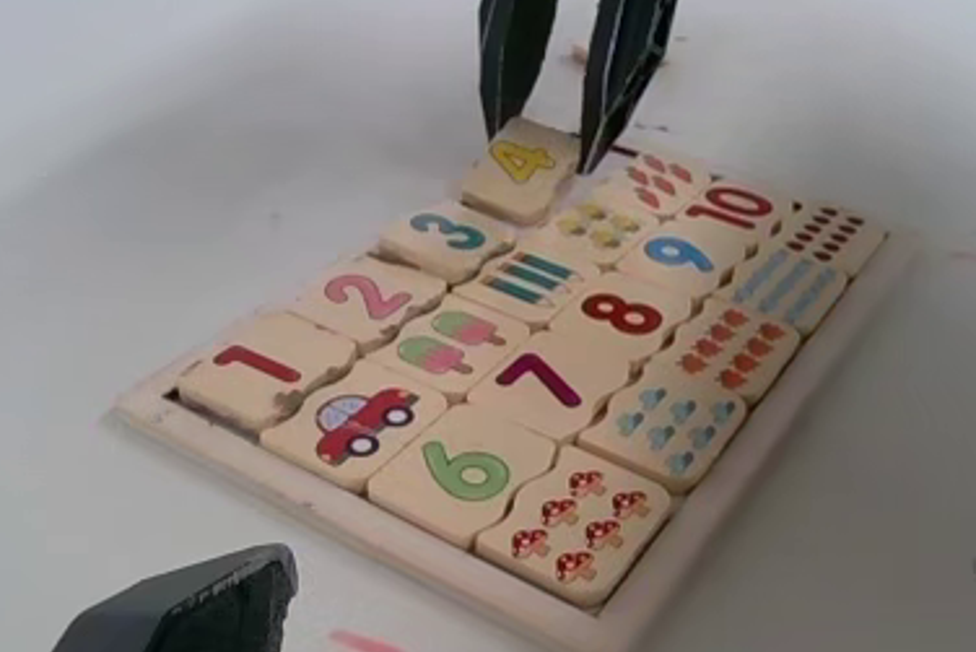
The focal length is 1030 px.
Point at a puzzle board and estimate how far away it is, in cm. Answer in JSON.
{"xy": [525, 403], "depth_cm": 23.4}
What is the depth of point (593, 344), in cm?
25.2
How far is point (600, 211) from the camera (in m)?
0.304
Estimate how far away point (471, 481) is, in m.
0.213
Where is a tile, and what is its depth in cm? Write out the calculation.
Location: (582, 523)
Endpoints: (517, 494), (637, 554)
Apparent size = √((637 - 517)² + (554 - 494)²) = 134 px
Real size ≈ 2.8 cm
Distance from the camera = focal length · real size / apparent size = 1030 · 2.8 / 134 = 21.5 cm
